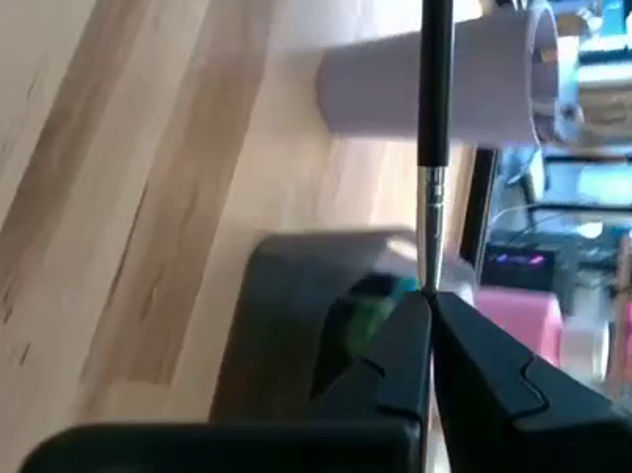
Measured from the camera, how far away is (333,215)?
340 mm

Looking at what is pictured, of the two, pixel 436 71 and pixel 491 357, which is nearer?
pixel 491 357

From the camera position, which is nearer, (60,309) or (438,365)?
(438,365)

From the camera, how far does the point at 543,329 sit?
0.831 ft

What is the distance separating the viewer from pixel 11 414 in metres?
0.19

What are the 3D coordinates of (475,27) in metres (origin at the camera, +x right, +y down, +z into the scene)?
(0.080, -0.104, 0.241)

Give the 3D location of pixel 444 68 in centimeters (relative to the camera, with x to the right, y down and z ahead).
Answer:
(2.6, -3.4, 9.7)

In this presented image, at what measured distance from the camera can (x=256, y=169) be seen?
27.7 centimetres

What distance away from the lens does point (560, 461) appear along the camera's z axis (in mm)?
43

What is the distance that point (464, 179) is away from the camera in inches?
20.60

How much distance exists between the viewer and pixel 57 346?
0.20m

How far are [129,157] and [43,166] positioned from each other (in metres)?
0.03

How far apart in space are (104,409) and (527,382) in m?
0.20

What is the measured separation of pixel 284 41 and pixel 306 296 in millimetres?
144

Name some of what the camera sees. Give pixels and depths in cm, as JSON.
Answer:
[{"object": "paintbrush", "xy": [432, 82], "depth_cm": 9.8}]

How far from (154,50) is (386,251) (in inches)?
5.31

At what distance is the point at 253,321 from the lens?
0.845 feet

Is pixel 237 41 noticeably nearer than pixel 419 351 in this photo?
No
